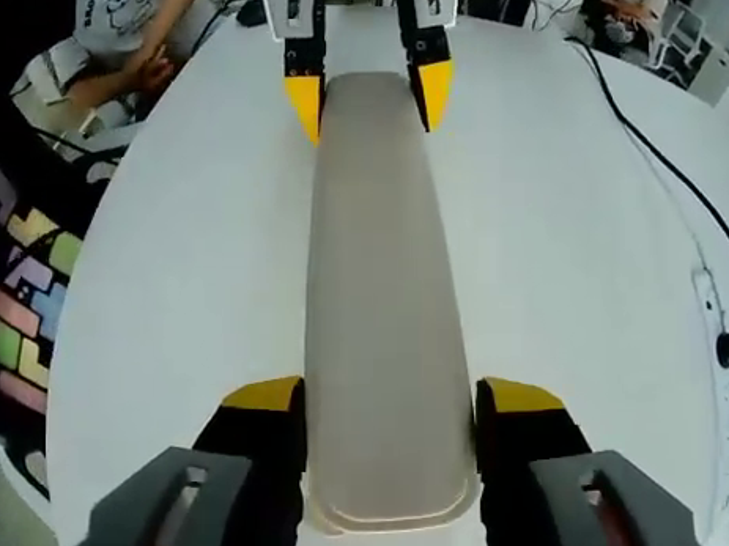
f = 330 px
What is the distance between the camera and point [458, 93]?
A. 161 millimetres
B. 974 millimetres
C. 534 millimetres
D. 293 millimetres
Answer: D
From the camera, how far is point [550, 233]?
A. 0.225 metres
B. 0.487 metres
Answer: A
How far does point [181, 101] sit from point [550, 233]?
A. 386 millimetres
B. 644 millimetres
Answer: A
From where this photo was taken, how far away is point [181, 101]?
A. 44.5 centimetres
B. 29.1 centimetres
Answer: B
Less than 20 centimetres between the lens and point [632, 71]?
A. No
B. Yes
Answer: A
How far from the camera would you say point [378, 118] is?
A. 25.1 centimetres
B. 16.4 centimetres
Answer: B
